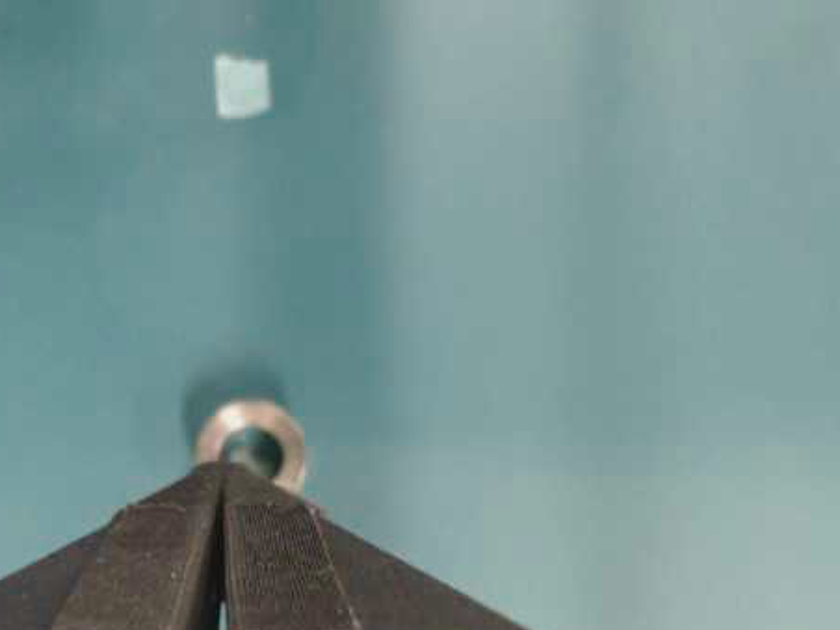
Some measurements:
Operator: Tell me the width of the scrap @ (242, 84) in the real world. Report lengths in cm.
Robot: 1.2cm wide.
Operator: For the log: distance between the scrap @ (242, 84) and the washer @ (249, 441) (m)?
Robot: Approximately 0.078m.
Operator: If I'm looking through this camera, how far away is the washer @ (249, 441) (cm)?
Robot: Somewhere near 26.6cm.
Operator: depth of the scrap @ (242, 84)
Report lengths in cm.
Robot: Somewhere near 25.9cm.
